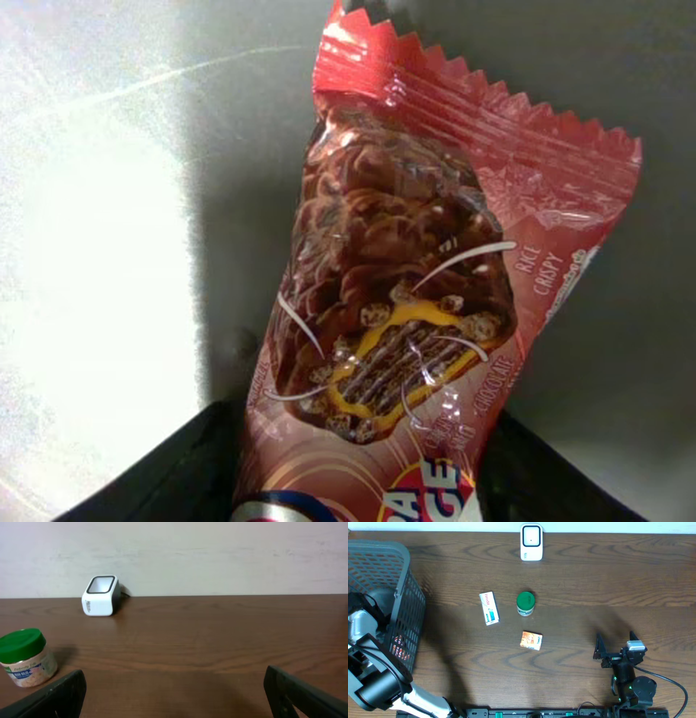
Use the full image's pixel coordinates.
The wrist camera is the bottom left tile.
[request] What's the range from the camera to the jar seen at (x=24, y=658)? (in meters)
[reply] 0.273 meters
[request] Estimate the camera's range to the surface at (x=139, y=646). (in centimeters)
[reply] 38.7 centimeters
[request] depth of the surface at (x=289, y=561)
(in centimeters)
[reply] 52.6 centimeters
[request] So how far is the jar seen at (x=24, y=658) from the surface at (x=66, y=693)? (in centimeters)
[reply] 26.9 centimeters
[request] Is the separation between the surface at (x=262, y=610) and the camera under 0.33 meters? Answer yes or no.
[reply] no
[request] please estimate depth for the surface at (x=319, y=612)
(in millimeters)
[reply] 471 millimeters
